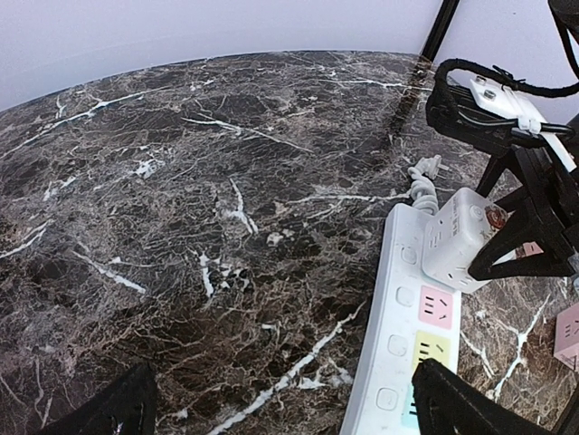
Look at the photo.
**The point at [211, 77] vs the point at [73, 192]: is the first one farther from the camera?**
yes

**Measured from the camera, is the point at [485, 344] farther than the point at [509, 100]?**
yes

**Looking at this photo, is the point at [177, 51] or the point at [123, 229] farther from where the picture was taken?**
the point at [177, 51]

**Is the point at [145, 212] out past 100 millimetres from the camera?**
yes

